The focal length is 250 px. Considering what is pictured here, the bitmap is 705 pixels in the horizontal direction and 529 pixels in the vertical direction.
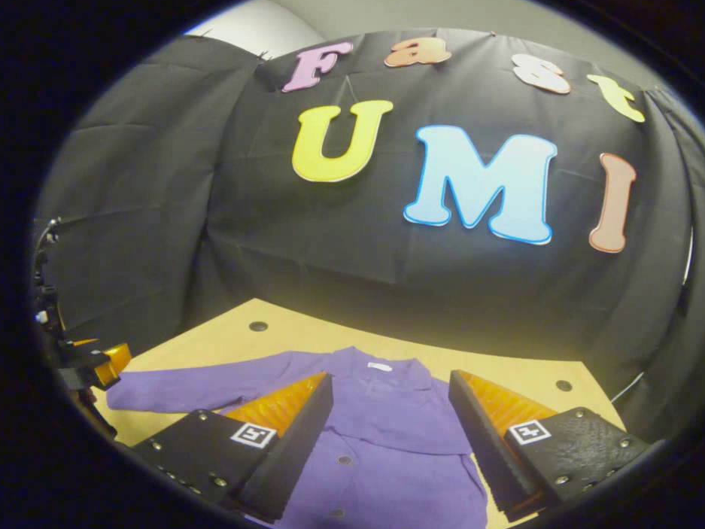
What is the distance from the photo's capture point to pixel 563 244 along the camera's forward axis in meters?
0.40

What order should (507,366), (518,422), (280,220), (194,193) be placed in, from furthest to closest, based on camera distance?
(194,193)
(280,220)
(507,366)
(518,422)

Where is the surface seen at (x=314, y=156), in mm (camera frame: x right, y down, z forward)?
(-117, -338, 610)

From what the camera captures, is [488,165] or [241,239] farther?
[241,239]

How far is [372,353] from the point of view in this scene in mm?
528

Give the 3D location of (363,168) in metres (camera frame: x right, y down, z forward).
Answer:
(0.019, -0.275, 0.565)

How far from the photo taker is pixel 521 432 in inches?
1.97

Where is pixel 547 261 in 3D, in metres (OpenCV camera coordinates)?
(0.442, -0.012, 0.421)

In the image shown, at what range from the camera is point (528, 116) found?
0.36 metres

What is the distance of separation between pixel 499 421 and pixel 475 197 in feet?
1.66

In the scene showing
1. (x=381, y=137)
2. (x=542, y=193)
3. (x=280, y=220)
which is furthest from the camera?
(x=280, y=220)

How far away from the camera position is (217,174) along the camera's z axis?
808 mm

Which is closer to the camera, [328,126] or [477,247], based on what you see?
[477,247]

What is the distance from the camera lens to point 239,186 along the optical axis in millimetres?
755

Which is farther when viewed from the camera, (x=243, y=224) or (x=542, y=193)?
(x=243, y=224)

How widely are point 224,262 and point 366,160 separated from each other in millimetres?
658

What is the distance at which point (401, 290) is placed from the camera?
578 mm

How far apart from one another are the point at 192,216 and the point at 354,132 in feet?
2.33

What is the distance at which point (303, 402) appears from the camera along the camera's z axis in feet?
0.34

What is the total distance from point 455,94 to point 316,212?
0.53 meters

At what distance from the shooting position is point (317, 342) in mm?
561

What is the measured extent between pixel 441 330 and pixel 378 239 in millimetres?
307

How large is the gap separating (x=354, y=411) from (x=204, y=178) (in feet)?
3.42
